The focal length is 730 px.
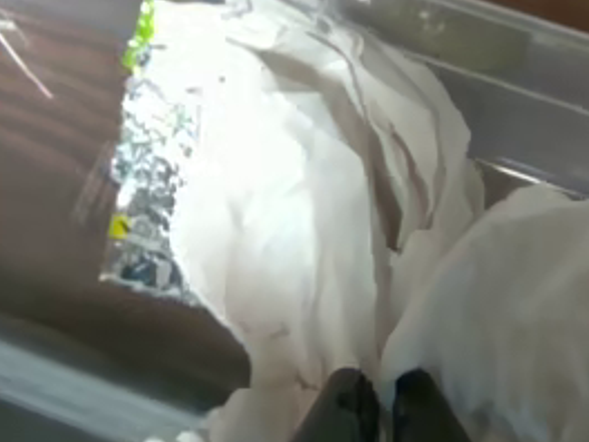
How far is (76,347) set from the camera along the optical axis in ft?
0.91

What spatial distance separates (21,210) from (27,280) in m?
0.03

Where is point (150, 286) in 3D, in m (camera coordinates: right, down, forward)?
(-0.052, 0.024, 0.278)

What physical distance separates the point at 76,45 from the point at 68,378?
16.3 cm

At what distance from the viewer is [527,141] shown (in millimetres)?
247

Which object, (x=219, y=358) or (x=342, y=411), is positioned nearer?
(x=342, y=411)

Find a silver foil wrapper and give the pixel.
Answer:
(150,184)

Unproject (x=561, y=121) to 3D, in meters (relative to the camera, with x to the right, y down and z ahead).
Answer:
(0.086, -0.032, 0.224)

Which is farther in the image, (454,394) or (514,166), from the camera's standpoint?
(514,166)

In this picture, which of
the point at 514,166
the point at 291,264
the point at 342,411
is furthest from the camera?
the point at 514,166

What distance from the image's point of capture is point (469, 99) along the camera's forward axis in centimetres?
23.4

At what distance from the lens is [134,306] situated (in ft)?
0.92

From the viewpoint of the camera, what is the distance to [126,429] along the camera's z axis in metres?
0.19

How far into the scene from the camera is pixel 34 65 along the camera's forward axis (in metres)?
0.31

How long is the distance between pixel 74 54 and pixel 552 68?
0.20m

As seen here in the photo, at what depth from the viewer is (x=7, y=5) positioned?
0.31m

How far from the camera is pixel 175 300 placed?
0.28 metres

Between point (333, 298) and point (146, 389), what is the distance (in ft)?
0.60

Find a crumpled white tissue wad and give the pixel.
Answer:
[324,197]
